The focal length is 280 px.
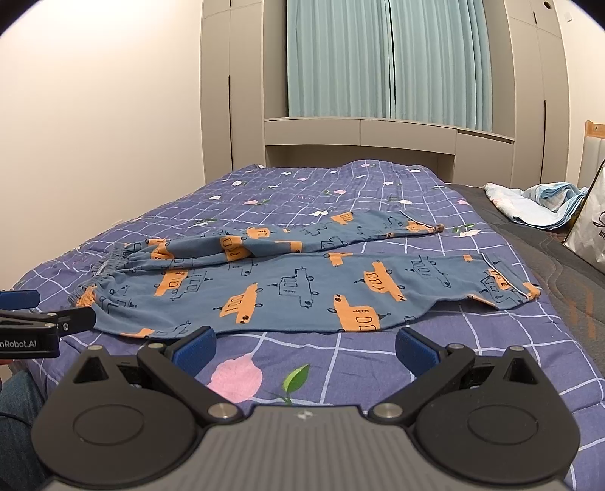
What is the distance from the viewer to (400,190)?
86.9cm

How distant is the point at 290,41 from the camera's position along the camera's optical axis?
189.7 cm

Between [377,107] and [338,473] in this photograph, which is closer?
[338,473]

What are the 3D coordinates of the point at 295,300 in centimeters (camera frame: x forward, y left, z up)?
(31.2, 1.3, -4.3)

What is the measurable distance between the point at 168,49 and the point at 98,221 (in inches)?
50.85

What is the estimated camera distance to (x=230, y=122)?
1.90m

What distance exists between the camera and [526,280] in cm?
32.6

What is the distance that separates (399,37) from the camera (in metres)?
1.68

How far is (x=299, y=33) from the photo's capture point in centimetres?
184.7

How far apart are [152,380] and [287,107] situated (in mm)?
2547

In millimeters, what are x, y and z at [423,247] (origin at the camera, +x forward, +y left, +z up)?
(459, -203, 26)

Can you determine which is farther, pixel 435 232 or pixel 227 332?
pixel 435 232

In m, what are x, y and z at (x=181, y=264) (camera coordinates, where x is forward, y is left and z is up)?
(0.410, 0.197, -0.004)

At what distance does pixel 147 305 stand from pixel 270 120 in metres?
1.90

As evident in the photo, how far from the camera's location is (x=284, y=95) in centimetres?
213.0

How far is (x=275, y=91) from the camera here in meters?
1.96

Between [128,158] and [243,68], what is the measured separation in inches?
42.33

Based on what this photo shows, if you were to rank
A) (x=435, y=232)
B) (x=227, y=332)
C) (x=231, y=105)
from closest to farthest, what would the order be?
(x=227, y=332) → (x=435, y=232) → (x=231, y=105)

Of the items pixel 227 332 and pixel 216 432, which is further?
pixel 227 332

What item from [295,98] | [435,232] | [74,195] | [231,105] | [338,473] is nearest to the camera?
[338,473]

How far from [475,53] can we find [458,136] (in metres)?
0.99

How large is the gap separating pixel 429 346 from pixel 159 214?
0.80 m

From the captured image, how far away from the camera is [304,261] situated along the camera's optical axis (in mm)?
409
